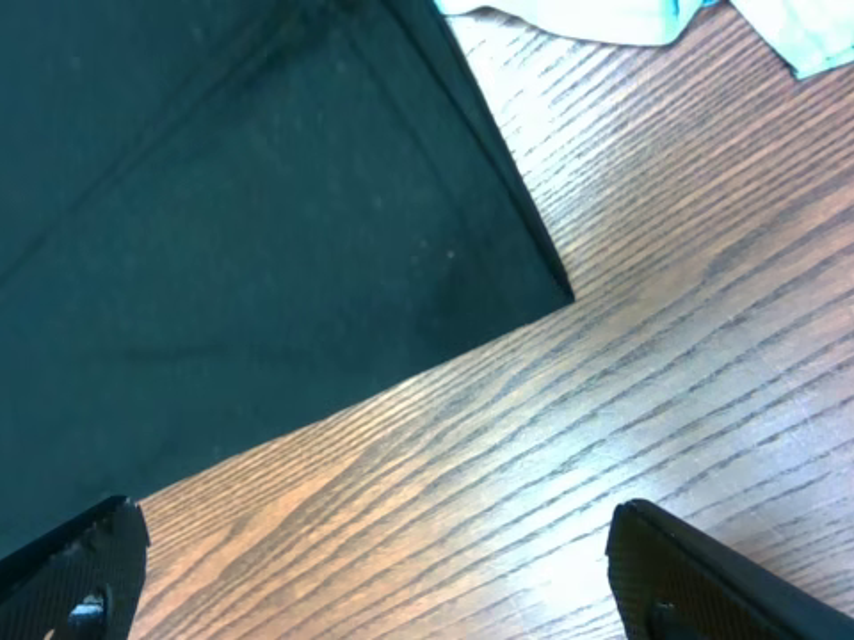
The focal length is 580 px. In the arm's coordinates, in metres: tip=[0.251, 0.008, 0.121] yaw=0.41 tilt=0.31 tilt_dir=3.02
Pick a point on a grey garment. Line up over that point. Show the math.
Grey garment: pixel (177, 223)
Going straight down, the gripper lands at: (472, 319)
Offset right in the picture ~ -0.128 m
Offset up in the picture ~ 0.033 m
Picture right, in the arm's axes = (cos(yaw), sin(yaw)) = (cos(0.41), sin(0.41)) = (0.917, 0.399)
Picture up, in the arm's axes = (-sin(yaw), cos(yaw)) = (-0.399, 0.917)
Move = offset right * picture right + offset up * picture up = -0.128 * (0.917, 0.399) + 0.033 * (-0.399, 0.917) = (-0.131, -0.021) m
Target = tip + move = (0.251, 0.008) + (-0.131, -0.021) = (0.120, -0.013) m
Distance to move = sqrt((-0.131)**2 + (-0.021)**2) = 0.133 m
Already lined up (within 0.02 m)? 0.133 >= 0.02, so no
